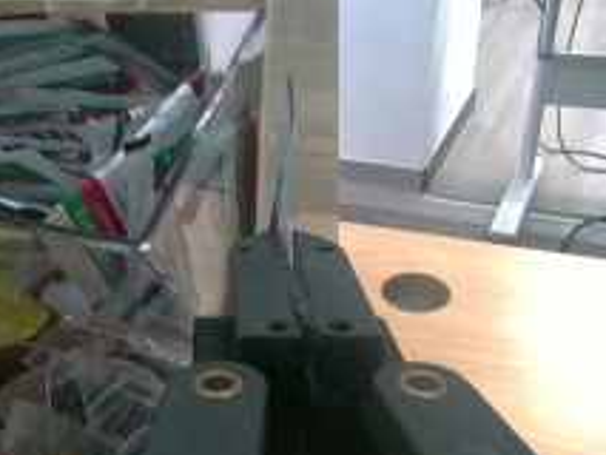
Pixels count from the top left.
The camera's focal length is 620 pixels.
farther object (the spot at pixel (32, 408) | the spot at pixel (38, 135)) = The spot at pixel (32, 408).
the spot at pixel (112, 126) depth = 205 millimeters.
depth of the spot at pixel (522, 166) = 1933 millimeters.
depth at the spot at pixel (365, 351) = 80 millimeters.
straight-line distance the spot at pixel (112, 126) to the spot at pixel (522, 166) = 1873 millimeters.
Euclidean distance the spot at pixel (101, 169) to the spot at pixel (365, 351) = 127 millimeters.
far object the spot at pixel (115, 29) vs the spot at pixel (101, 169) = The spot at pixel (115, 29).
